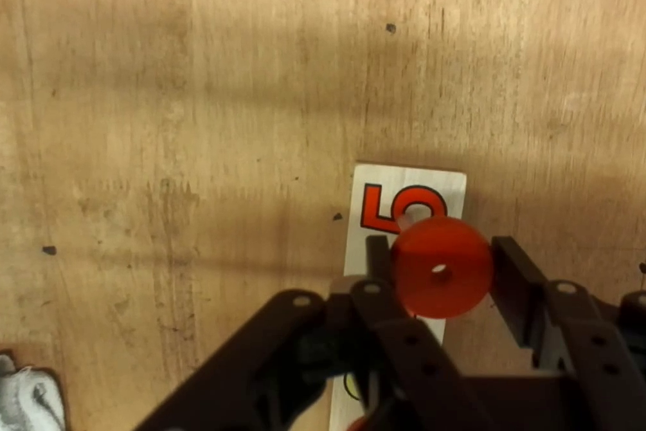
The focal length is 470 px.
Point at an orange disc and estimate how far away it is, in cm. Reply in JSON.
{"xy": [441, 253], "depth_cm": 16.0}
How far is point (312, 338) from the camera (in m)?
0.113
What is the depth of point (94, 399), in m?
0.252
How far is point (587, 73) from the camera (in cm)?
22.4
